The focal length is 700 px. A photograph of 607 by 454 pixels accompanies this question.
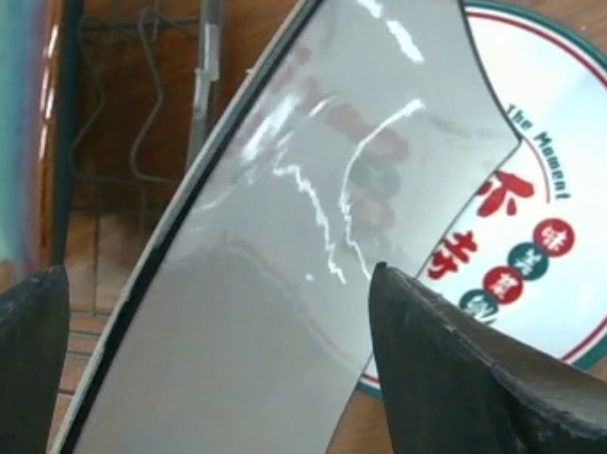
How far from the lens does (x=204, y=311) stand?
0.593ft

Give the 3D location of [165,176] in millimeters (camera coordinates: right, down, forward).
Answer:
(-83, -30, 411)

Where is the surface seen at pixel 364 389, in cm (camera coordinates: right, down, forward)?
(3.0, 8.3, 36.8)

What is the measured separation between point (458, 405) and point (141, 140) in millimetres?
345

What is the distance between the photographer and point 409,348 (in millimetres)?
121

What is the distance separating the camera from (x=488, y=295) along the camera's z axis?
35.8cm

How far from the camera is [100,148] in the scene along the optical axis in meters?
0.42

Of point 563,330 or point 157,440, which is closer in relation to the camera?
point 157,440

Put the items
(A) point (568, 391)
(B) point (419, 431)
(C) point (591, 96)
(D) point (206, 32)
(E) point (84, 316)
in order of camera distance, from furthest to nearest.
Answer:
(E) point (84, 316), (C) point (591, 96), (D) point (206, 32), (B) point (419, 431), (A) point (568, 391)

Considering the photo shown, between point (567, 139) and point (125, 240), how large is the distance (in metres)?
0.25

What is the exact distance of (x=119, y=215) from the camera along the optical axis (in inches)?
16.51

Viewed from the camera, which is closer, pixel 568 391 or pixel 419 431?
pixel 568 391

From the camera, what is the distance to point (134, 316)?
6.06 inches

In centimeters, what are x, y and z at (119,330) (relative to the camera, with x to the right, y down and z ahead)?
(-4.1, 2.3, 15.3)

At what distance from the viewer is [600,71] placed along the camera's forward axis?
1.084 feet

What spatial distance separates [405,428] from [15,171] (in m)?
0.17

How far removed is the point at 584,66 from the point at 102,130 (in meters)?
0.27

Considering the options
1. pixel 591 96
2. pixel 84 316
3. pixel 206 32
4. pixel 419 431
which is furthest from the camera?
pixel 84 316

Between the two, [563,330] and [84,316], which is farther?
[84,316]

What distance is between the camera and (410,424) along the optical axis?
0.397ft

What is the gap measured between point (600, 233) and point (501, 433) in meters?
0.28

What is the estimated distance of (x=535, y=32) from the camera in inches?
13.45

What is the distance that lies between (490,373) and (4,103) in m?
0.20
